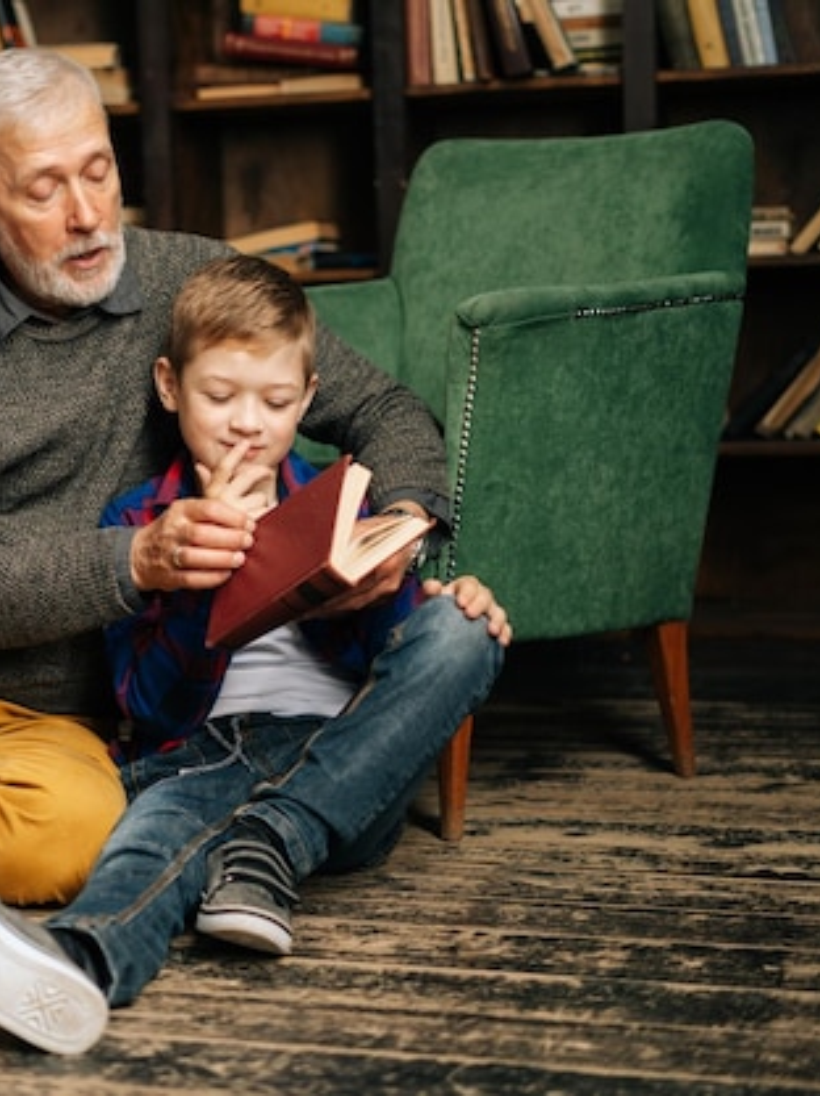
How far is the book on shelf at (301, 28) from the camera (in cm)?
380.9
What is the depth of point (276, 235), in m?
3.85
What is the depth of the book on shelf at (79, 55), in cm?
388.9
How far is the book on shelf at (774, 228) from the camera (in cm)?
362.1
